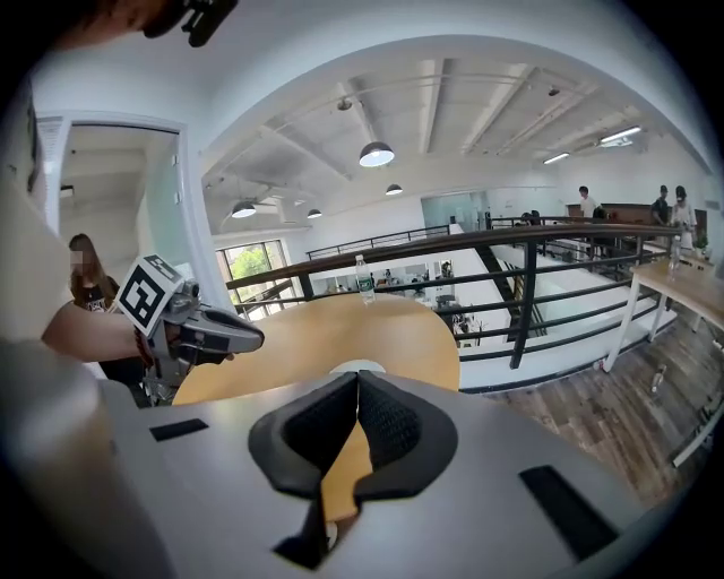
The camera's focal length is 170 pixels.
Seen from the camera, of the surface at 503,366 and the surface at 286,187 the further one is the surface at 286,187.
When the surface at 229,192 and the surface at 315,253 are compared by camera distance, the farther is the surface at 315,253.
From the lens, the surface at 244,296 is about 5.54 meters away.
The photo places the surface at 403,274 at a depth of 5.84 meters.
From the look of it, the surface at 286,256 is 6.31 meters from the camera.
